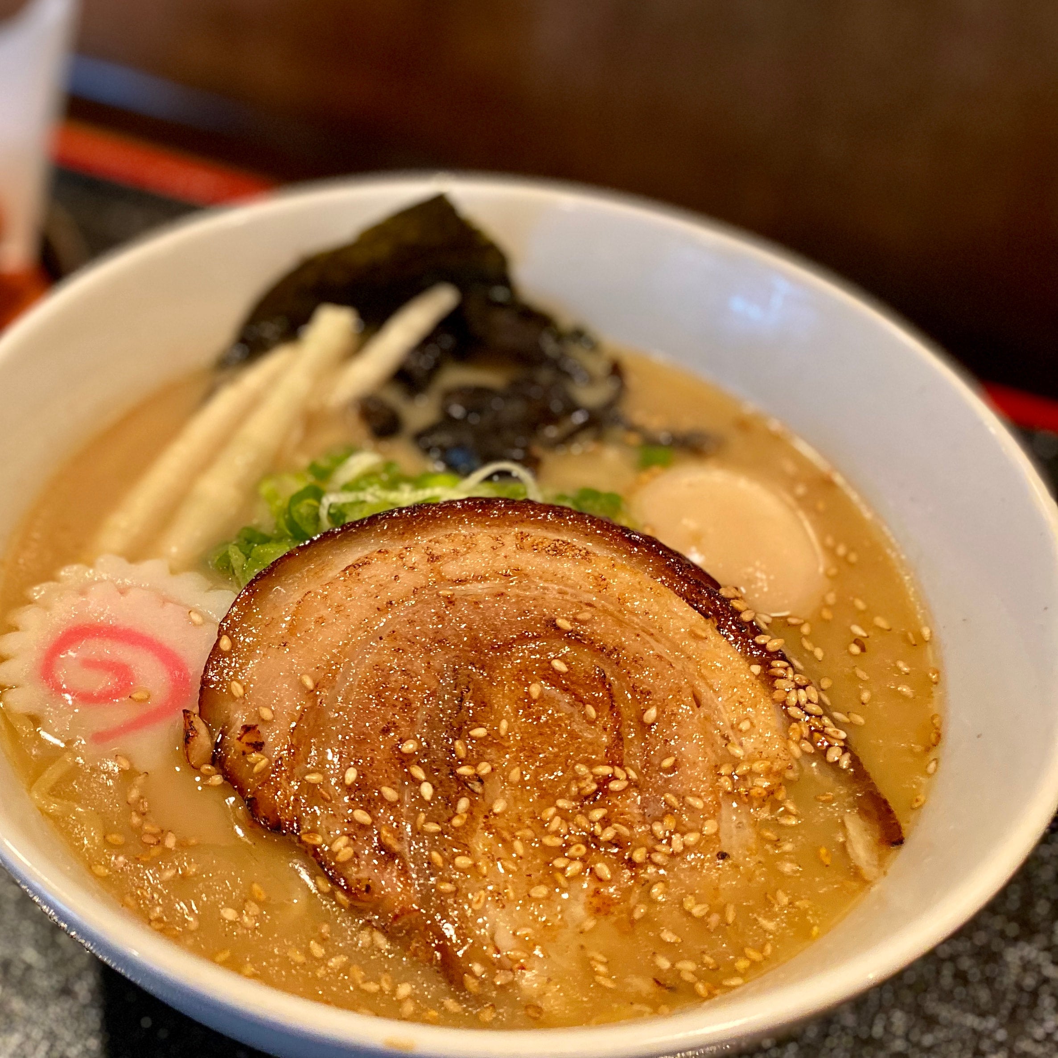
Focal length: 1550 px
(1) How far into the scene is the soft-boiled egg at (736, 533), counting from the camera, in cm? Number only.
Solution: 28.2
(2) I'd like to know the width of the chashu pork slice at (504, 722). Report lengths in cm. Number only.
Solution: 10.0
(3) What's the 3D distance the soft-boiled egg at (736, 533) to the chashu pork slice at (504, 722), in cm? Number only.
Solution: 6.9
